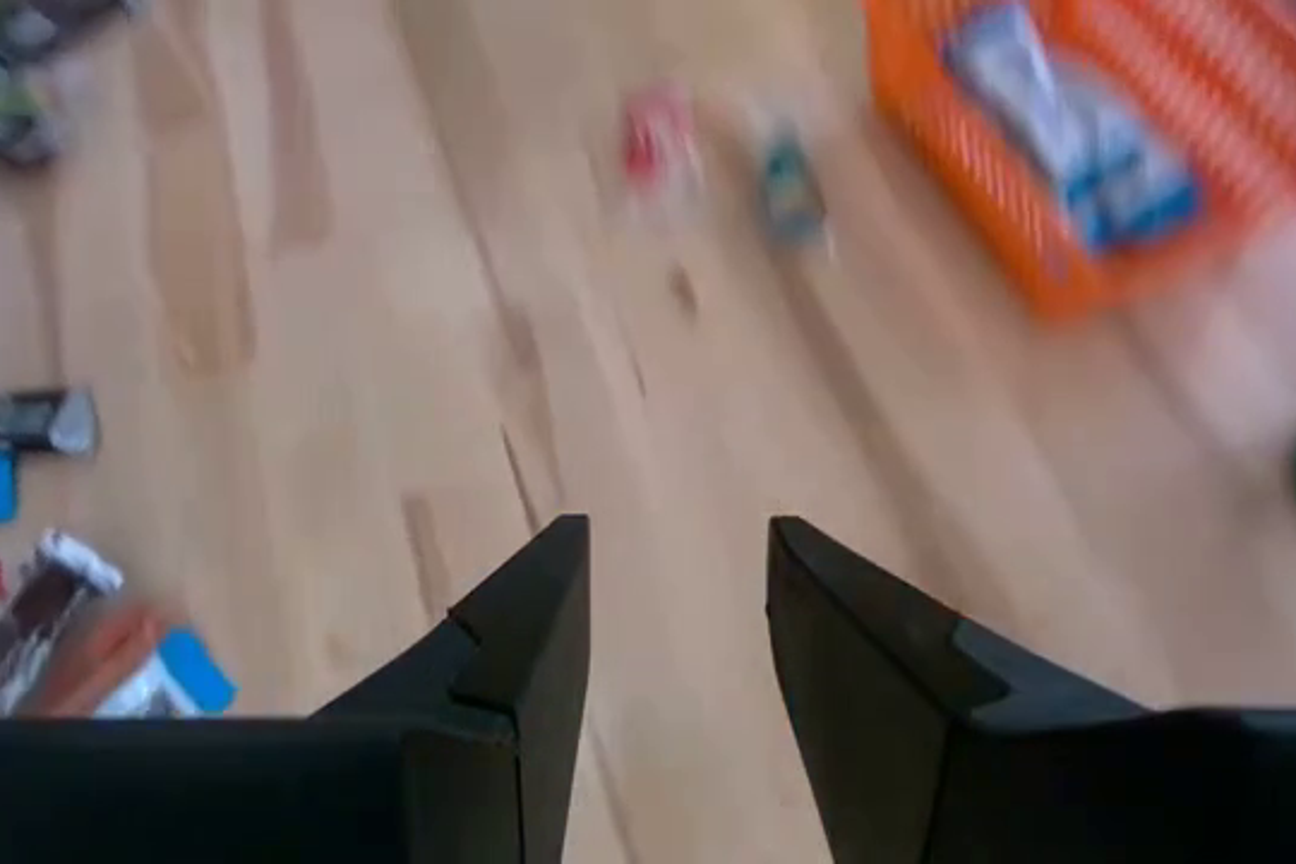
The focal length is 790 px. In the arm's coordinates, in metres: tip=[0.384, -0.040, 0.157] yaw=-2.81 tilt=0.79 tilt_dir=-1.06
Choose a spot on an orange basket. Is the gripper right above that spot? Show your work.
Orange basket: pixel (1280, 133)
Spot straight below the gripper: (741, 683)
Offset right in the image ≈ 0.194 m
Offset up in the image ≈ 0.172 m
Image right, in the arm's axes = (cos(yaw), sin(yaw)) = (cos(-2.81), sin(-2.81)) = (-0.946, -0.326)
Image up, in the arm's axes = (-sin(yaw), cos(yaw)) = (0.326, -0.946)
Move = offset right × image right + offset up × image up = 0.194 × (-0.946, -0.326) + 0.172 × (0.326, -0.946) = (-0.127, -0.226) m
Goal = tip + move = (0.384, -0.040) + (-0.127, -0.226) = (0.257, -0.266) m
Distance to move = √((-0.127)² + (-0.226)²) = 0.259 m
Lined up (within 0.02 m)? 0.259 ≥ 0.02, so no
